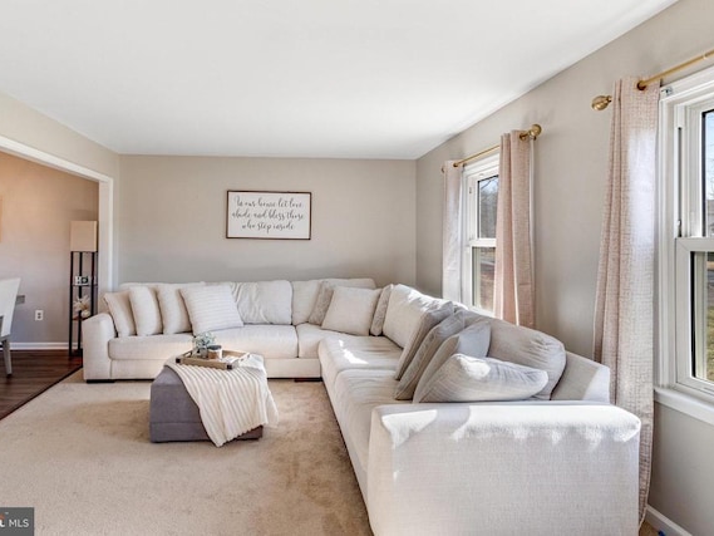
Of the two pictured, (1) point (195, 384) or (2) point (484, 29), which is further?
(1) point (195, 384)

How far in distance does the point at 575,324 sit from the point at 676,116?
1.09m

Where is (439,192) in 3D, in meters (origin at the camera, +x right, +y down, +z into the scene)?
(0.83, -0.76, 4.58)

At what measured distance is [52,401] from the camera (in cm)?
349

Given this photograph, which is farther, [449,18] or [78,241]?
[78,241]

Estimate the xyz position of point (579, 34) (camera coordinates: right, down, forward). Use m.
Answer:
(1.05, -1.11, 2.16)

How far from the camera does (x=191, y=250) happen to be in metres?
5.13

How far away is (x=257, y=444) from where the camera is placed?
2.80 metres

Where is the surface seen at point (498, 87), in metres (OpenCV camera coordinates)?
(0.90, -1.15, 2.89)

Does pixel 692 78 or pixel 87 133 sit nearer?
pixel 692 78

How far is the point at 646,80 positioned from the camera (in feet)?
6.24

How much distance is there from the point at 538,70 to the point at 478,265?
68.0 inches

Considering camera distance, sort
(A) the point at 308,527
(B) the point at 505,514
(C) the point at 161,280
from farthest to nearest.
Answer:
1. (C) the point at 161,280
2. (A) the point at 308,527
3. (B) the point at 505,514

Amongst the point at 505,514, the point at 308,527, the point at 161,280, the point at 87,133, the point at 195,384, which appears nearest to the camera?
the point at 505,514

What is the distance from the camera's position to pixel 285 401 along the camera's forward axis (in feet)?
11.8

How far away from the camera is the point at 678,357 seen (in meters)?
1.95

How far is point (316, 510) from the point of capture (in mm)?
2114

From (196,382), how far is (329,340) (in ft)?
4.49

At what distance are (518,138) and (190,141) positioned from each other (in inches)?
123

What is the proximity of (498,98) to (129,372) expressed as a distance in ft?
12.3

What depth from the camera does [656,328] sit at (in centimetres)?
198

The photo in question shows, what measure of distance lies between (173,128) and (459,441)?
140 inches

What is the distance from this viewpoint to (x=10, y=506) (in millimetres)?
2114
